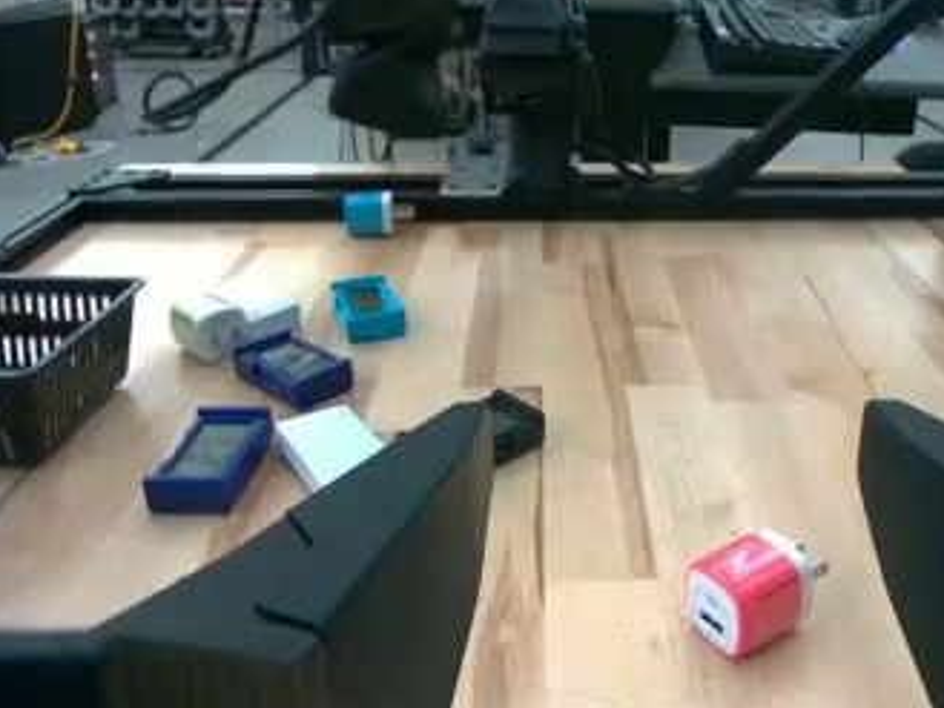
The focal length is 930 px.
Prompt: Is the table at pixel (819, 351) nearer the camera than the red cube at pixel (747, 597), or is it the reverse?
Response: the red cube

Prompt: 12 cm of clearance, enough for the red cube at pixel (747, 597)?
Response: yes

